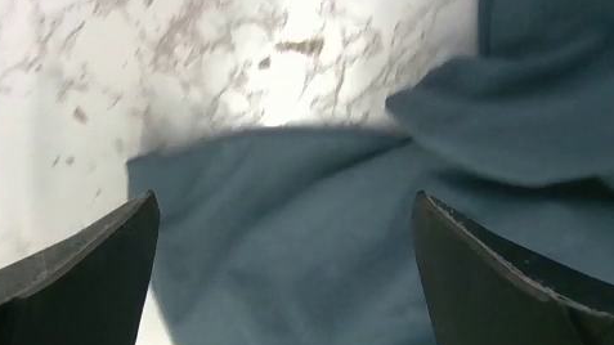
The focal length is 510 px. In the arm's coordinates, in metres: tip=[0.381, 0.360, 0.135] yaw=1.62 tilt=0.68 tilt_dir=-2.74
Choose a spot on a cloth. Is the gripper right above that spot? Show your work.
Cloth: pixel (563, 135)
Where the gripper would land: (346, 126)
Offset right in the picture ~ 0.091 m
Offset up in the picture ~ 0.011 m
Picture right, in the arm's axes = (cos(yaw), sin(yaw)) = (cos(1.62), sin(1.62)) = (-0.049, 0.999)
Picture up, in the arm's axes = (-sin(yaw), cos(yaw)) = (-0.999, -0.049)
Move = offset right * picture right + offset up * picture up = 0.091 * (-0.049, 0.999) + 0.011 * (-0.999, -0.049) = (-0.015, 0.090) m
New position = tip + move = (0.381, 0.360) + (-0.015, 0.090) = (0.366, 0.450) m
Distance to move = sqrt((-0.015)**2 + 0.090**2) = 0.091 m
Lined up (within 0.02 m)? 0.091 >= 0.02, so no
